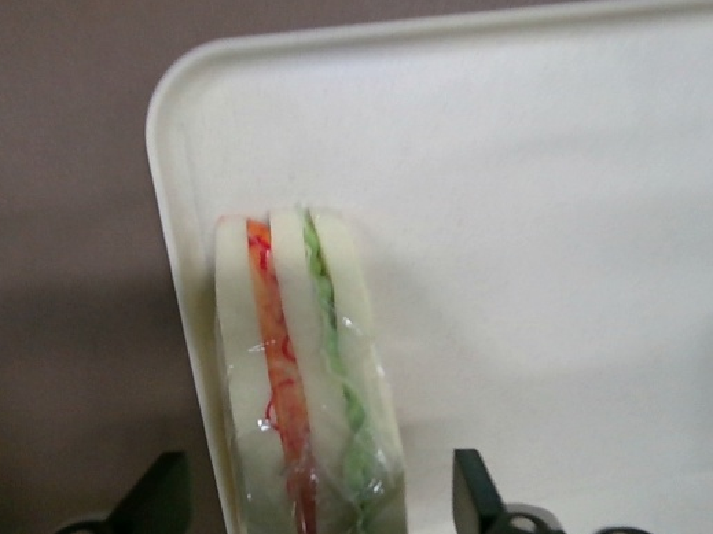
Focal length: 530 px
How far is the surface at 434,324 away from the surface at 603,161? (in millimetres) Just the number.
93
How much distance separates the camera from the surface at 603,161? (in millimetres) Just the number.
205
Where along the depth axis is the surface at 434,324, counting from the camera? (in millimetres) Just the number.
216
Depth of the surface at 649,497 from the viewer? (in millimetres) Just the number.
231
What's the depth to the surface at 331,321? (in millimetres) Just the number.
171
Length of the straight line joining the surface at 649,497 and the surface at 153,136? (in millimetres) Just the number.
259
